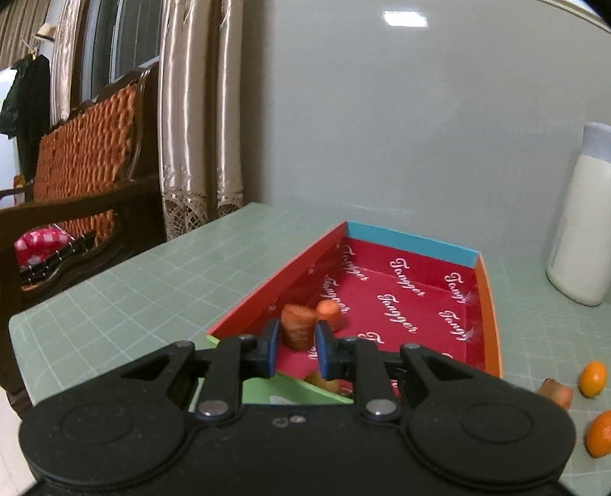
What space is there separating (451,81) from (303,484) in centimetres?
55.2

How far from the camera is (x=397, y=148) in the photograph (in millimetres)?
474

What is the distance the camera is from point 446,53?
0.356 meters

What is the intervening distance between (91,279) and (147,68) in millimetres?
598

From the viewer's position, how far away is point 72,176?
2.627 ft

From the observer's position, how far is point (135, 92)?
566 mm

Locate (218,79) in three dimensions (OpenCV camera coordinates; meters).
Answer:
(-0.170, -0.372, 0.491)

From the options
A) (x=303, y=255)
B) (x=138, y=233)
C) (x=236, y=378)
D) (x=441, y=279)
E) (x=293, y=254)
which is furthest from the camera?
(x=138, y=233)

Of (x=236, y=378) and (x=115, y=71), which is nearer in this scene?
(x=236, y=378)

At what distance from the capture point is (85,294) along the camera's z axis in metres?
0.267

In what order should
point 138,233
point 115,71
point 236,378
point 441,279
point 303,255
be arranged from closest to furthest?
point 236,378, point 303,255, point 441,279, point 138,233, point 115,71

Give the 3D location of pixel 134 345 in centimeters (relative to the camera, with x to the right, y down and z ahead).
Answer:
(-14.4, 7.6, 20.9)

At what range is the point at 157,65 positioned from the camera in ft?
1.753

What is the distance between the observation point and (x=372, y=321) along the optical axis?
0.254 metres

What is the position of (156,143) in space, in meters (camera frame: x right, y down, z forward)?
(-0.362, -0.288, 0.611)

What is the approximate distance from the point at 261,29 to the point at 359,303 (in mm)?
628

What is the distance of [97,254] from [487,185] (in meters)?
0.853

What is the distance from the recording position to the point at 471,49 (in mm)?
328

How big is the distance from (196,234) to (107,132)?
1.821ft

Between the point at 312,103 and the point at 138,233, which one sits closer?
the point at 312,103

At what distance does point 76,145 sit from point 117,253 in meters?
0.623

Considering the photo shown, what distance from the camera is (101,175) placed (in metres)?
0.647

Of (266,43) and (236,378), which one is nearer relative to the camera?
(236,378)
